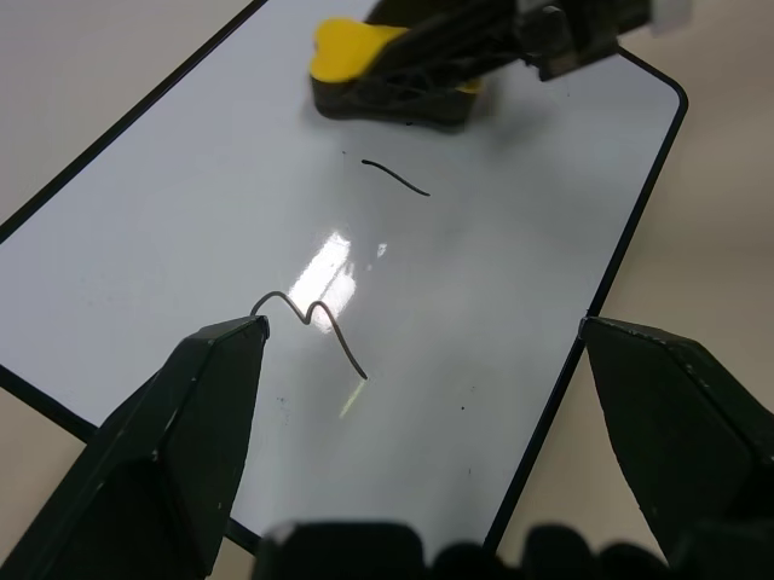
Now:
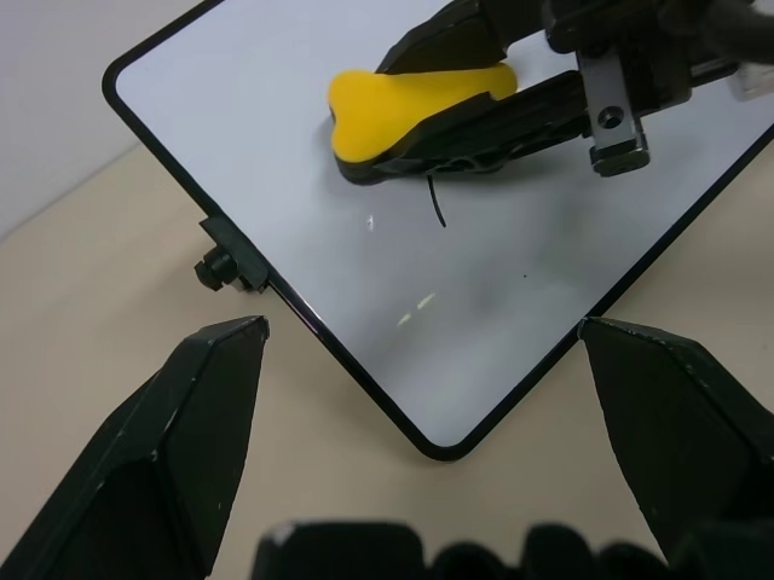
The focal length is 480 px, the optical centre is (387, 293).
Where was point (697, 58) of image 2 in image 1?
moved
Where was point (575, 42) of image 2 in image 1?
moved
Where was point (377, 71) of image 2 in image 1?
moved
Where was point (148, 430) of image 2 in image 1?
on the gripper
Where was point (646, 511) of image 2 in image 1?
on the gripper
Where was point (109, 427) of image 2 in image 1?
on the gripper
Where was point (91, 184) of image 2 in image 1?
out of view
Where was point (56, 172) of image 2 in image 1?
out of view
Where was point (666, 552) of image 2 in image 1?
on the gripper
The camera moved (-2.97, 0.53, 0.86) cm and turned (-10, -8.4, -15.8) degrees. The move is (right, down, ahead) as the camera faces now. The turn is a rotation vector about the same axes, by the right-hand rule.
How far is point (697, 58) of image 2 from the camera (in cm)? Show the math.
In image 1: it moved, so can't triangulate
Depth ≈ 13.2 cm
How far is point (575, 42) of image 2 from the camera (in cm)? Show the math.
In image 1: it moved, so can't triangulate
Depth ≈ 12.5 cm
